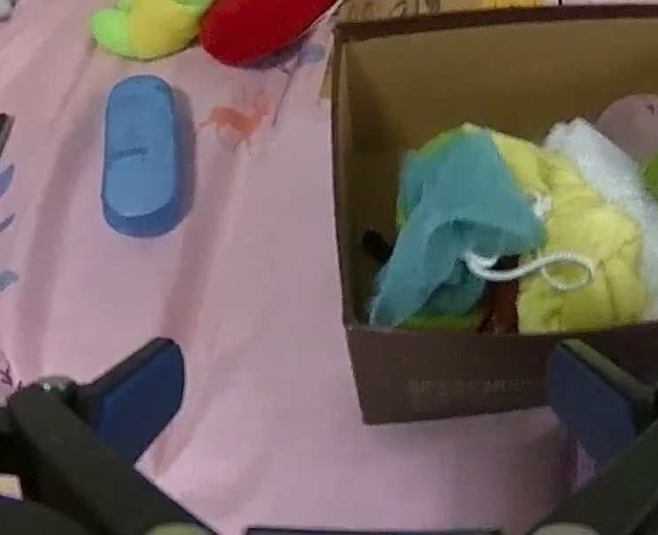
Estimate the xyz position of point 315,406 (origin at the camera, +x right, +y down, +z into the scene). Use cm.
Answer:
(-0.8, 7.6, 35.6)

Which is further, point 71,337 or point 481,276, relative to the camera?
point 71,337

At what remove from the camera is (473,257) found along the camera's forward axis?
26.9 centimetres

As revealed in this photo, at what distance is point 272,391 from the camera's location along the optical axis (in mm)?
364

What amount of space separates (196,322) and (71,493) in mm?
348

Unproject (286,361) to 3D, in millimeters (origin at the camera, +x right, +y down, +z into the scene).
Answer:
(-24, 54, 374)

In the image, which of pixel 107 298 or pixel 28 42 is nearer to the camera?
pixel 107 298

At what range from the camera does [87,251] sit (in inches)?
17.70

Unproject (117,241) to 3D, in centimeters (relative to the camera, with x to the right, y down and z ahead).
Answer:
(-15.1, -1.6, 45.3)

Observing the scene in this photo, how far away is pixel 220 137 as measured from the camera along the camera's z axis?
51.0 centimetres

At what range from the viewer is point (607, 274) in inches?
10.45

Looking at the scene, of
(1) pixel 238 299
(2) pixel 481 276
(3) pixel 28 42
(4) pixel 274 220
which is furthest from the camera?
(3) pixel 28 42

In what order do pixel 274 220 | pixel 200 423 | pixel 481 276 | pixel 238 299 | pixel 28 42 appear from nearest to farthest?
pixel 481 276
pixel 200 423
pixel 238 299
pixel 274 220
pixel 28 42

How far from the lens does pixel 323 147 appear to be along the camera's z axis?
482 mm

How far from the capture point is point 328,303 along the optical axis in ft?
1.297

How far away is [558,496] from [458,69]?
26.2 centimetres

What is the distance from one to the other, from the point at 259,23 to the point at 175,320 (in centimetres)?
26.1

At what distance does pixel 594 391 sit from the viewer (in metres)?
0.122

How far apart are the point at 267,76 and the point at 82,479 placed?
1.688ft

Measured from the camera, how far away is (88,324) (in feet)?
1.374

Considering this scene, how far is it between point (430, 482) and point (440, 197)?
0.523 ft

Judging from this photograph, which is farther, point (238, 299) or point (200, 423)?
point (238, 299)

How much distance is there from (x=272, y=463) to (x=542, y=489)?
140 millimetres
